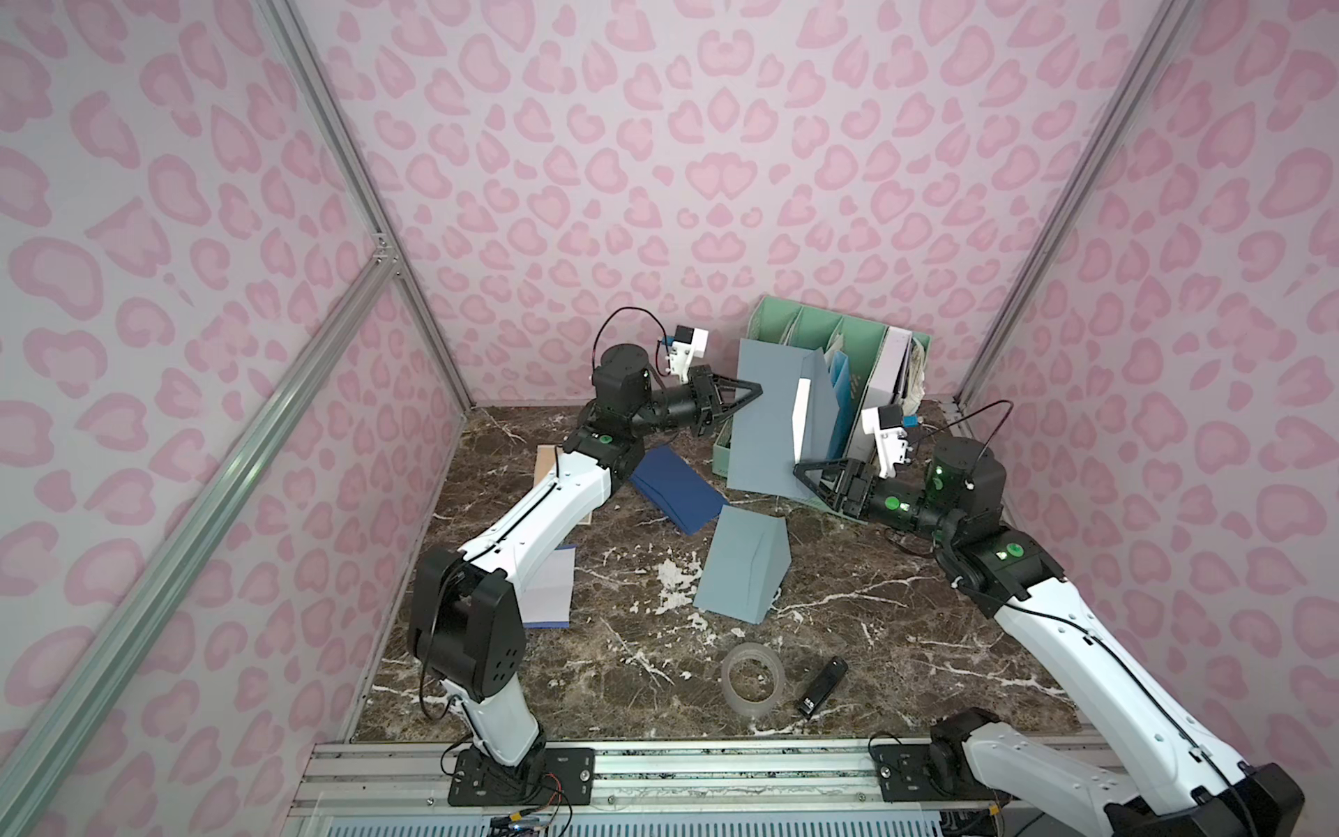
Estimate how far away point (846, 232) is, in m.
0.966
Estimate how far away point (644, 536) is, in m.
1.010
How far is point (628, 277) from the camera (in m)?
1.032
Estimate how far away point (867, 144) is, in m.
0.858
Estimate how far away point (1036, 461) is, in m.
1.040
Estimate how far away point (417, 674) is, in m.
0.847
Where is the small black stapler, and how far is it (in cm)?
(821, 690), 79.6 cm
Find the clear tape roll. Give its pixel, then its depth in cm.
(758, 650), 82.7 cm
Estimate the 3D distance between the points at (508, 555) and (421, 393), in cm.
76.1
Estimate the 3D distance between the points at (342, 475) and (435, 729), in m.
0.433
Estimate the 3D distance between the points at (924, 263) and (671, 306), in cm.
50.2
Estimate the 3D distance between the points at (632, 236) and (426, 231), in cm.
37.4
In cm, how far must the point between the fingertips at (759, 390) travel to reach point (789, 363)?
6.2
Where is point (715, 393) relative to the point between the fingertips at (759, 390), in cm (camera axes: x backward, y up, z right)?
3.3, -0.8, -6.3
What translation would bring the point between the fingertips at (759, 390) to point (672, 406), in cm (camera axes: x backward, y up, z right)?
4.8, -2.7, -11.9
